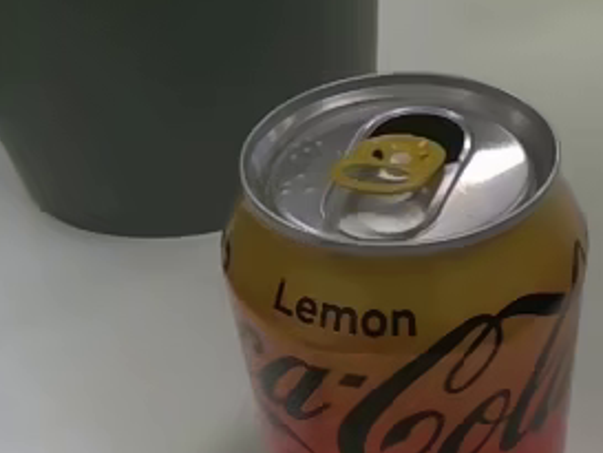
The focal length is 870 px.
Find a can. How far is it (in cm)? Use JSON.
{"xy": [405, 299], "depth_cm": 13.5}
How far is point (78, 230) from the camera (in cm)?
34.9
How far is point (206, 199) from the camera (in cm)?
33.3
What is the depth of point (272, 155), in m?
0.15
